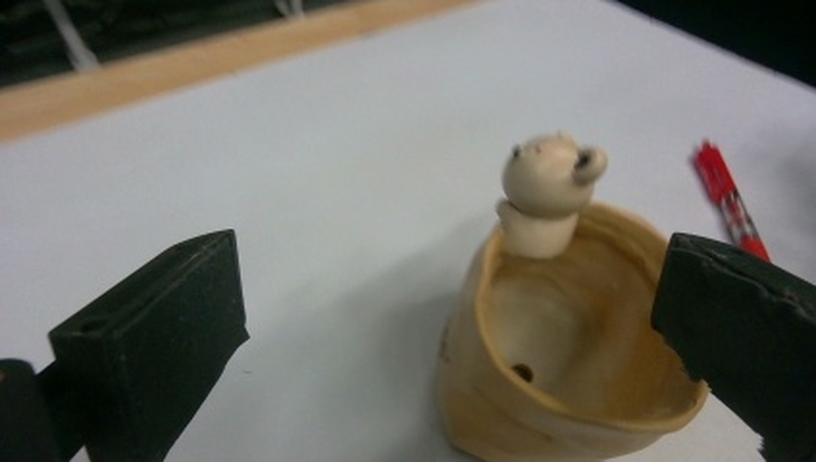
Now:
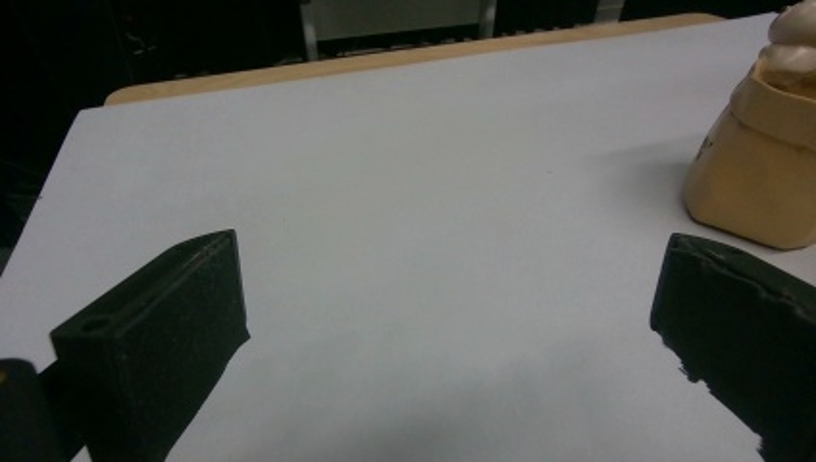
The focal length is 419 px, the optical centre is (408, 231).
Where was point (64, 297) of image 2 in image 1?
out of view
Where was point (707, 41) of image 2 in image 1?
[488, 32]
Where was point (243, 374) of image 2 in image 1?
out of view
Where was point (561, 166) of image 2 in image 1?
[269, 350]
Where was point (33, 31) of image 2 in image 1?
out of view
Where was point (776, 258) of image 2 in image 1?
out of view
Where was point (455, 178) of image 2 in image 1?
hidden
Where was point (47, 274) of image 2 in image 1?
out of view
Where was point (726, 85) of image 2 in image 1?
[505, 114]
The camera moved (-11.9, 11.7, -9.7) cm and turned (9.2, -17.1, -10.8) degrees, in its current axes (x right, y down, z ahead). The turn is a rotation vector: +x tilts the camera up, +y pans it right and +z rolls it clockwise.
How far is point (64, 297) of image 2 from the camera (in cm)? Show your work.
In image 1: out of view, so can't triangulate
Depth ≈ 19.8 cm
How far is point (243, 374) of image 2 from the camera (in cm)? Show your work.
In image 1: out of view, so can't triangulate
Depth ≈ 16.7 cm
